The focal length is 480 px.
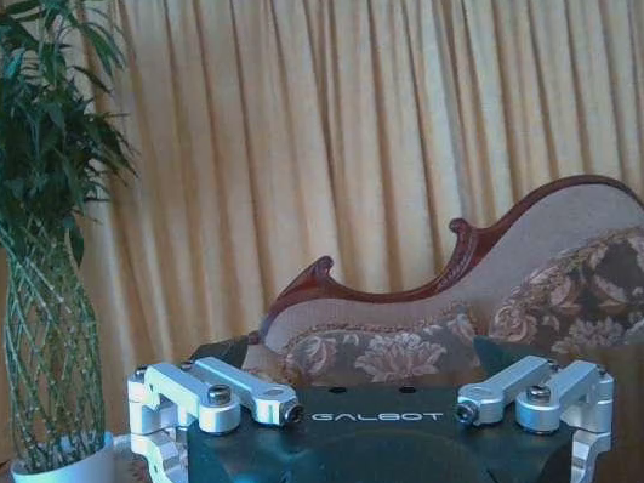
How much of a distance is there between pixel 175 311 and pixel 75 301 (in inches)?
26.11

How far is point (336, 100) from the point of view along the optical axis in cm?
239.4

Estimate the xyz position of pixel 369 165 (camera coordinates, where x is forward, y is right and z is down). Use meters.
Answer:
(2.409, 0.242, -0.384)

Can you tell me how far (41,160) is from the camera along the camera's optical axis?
1.637m

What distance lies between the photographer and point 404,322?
1.778 meters

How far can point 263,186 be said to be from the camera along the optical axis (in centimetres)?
240.8

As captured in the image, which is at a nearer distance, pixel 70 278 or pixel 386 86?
pixel 70 278

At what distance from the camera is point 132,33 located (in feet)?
7.649

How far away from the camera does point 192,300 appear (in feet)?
7.999

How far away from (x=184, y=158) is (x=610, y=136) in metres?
2.192

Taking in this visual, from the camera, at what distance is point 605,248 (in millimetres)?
1645

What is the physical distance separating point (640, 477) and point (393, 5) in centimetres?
239.3

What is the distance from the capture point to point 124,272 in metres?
2.391

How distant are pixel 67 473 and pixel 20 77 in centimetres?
134.3

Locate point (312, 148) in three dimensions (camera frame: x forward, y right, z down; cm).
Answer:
(238.1, -4.6, -46.3)

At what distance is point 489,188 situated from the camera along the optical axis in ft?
8.020

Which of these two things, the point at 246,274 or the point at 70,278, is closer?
the point at 70,278

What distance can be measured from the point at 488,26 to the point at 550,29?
1.103 feet

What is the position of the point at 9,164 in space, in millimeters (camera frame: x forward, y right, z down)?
(1588, -1026, -253)

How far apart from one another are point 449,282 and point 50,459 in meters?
1.611
